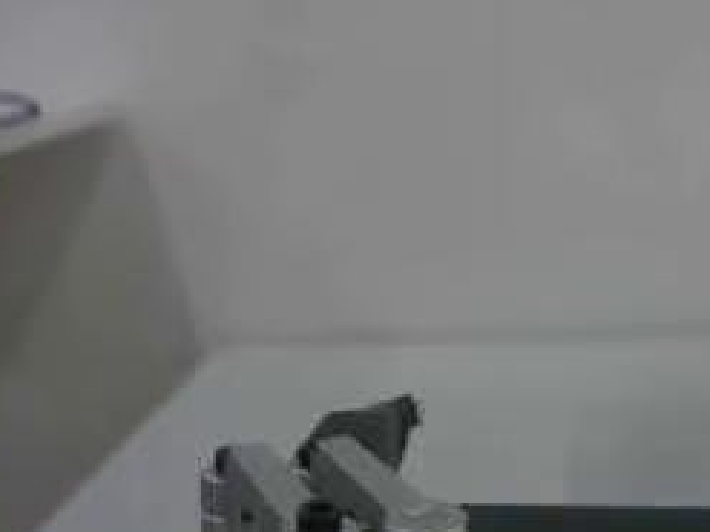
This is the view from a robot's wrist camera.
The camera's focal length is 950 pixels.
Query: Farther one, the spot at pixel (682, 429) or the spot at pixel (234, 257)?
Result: the spot at pixel (234, 257)
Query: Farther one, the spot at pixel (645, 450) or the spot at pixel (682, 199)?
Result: the spot at pixel (682, 199)
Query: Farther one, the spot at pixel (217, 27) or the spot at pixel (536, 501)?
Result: the spot at pixel (217, 27)
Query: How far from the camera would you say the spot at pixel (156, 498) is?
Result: 61.0 cm
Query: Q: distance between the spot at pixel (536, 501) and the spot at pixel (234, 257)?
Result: 36.4 cm
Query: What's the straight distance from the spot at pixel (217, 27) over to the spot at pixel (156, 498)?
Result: 35.9 cm
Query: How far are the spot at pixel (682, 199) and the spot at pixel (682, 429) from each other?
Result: 20.7 cm
